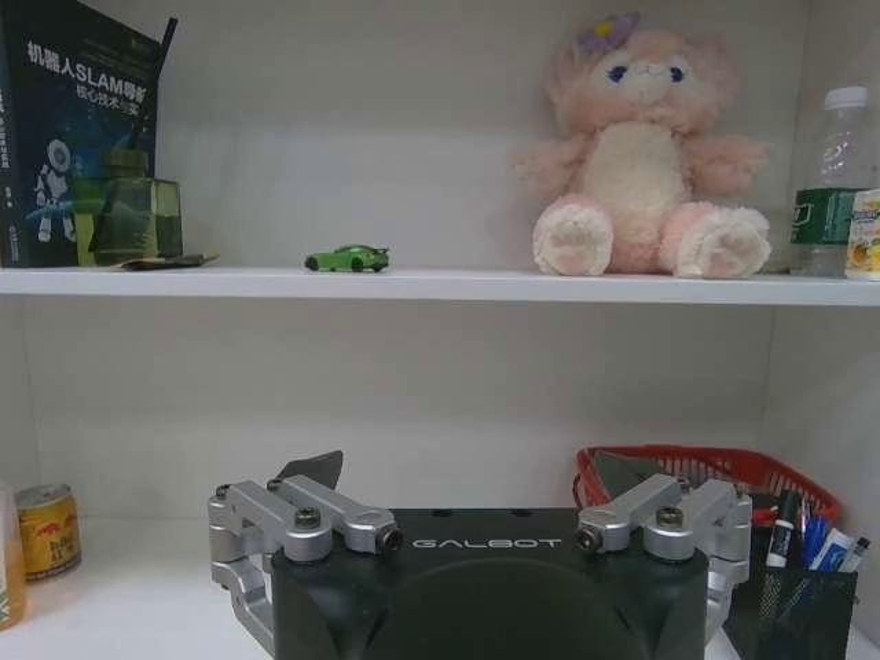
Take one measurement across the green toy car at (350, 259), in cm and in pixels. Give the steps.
True size ≈ 8.0 cm
Endpoints: (305, 259), (389, 259)
Size in the image = 389 - 305 = 84 px
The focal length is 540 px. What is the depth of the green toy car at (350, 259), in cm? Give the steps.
Depth = focal length · true size / size in the image = 540 · 8.0 / 84 = 51.4 cm
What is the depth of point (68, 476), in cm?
72.1
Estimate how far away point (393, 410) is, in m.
0.702
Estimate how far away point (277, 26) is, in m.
0.623
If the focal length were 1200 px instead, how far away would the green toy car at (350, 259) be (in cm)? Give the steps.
Depth = focal length · true size / size in the image = 1200 · 8.0 / 84 = 114.3 cm
